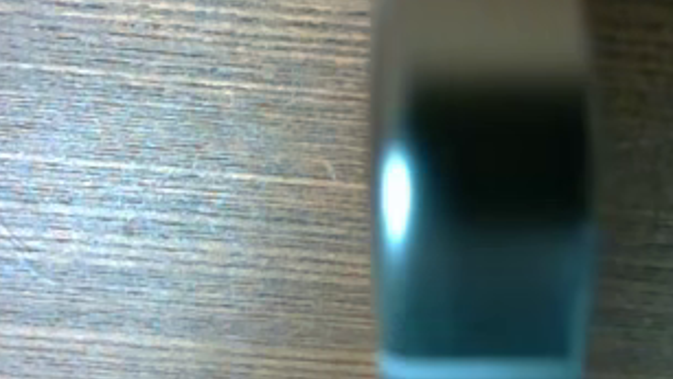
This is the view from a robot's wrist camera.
1. Tell me the distance from the viewpoint to the point at (95, 318). Give it in cm. No need to be exact. Reply in plain English.
13cm, roughly.
2. Can you tell how far the point at (119, 334) is from the camera, in cm? No need to be exact. Reply in plain English.
13cm.
3. From where this photo was taken, how far away is the point at (494, 27), in cm? No need to be exact. Reply in plain English.
The point at (494, 27) sits about 5cm away.
4. Could you estimate how far the point at (259, 165) is from the camera, in cm? No need to be exact. Reply in plain English.
11cm from the camera.
5. From the camera, how far is the point at (270, 272), in cm? No need to be exact. Reply in plain English.
Around 12cm.
